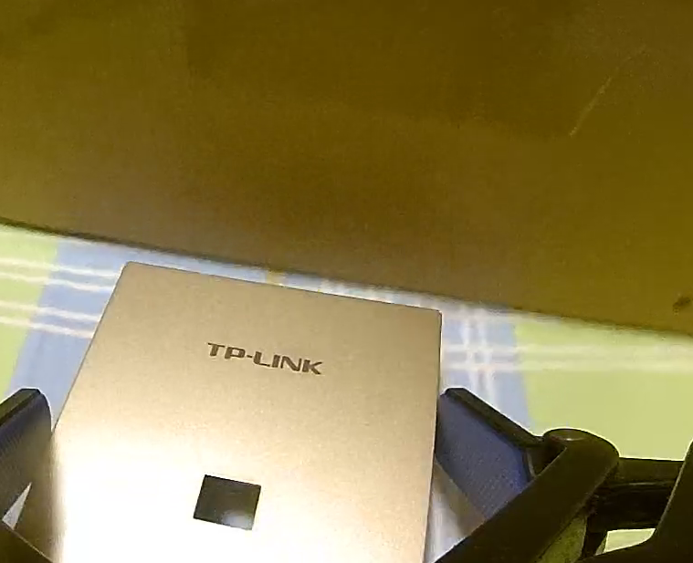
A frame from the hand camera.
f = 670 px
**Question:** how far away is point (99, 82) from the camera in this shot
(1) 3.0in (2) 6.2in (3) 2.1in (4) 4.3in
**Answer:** (2)

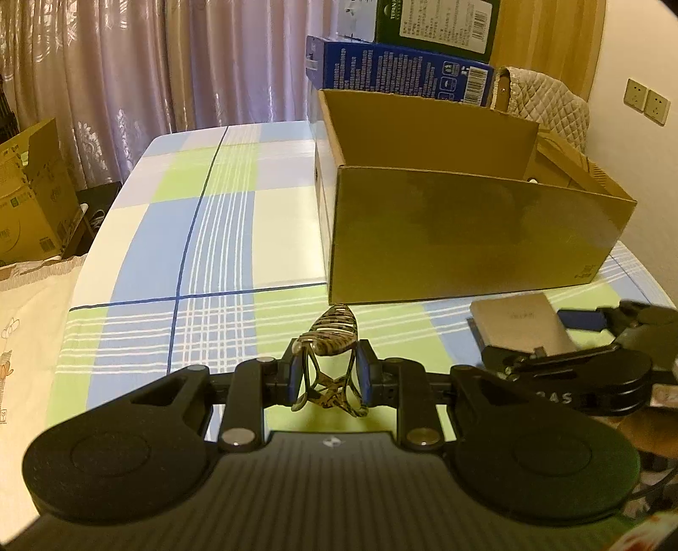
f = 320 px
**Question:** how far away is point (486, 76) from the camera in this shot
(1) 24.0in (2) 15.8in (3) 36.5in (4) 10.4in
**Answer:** (2)

